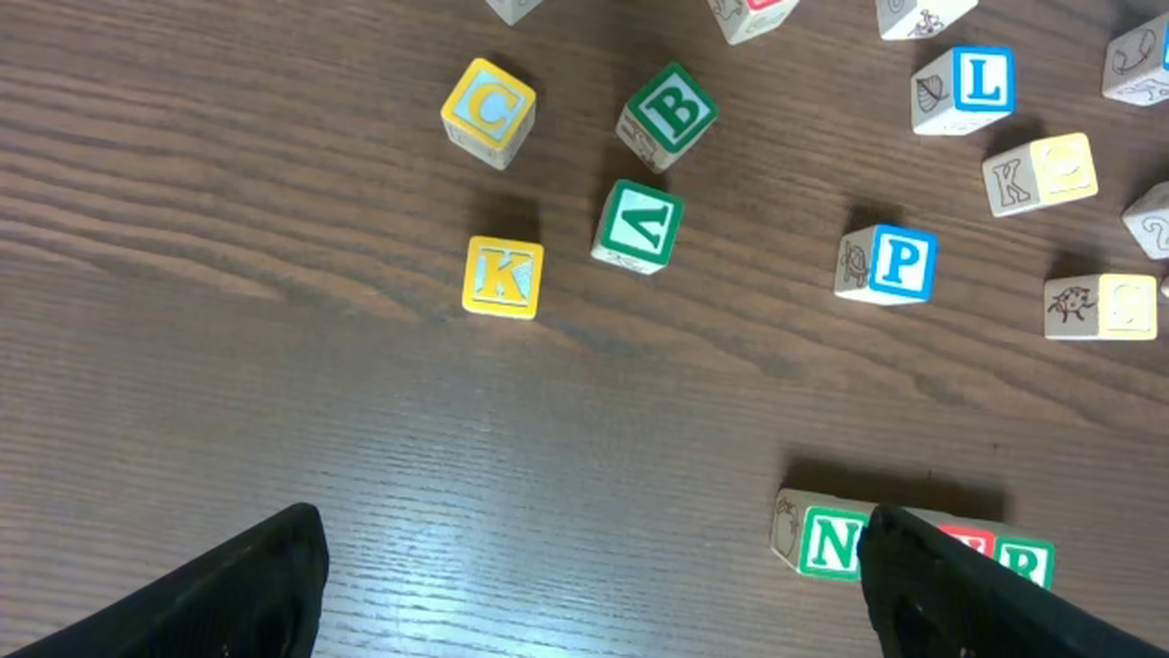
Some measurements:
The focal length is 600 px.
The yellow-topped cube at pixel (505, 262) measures 0.03 m across.
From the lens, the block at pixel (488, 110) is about 0.24 m away.
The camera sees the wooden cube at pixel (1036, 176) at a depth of 0.27 m.
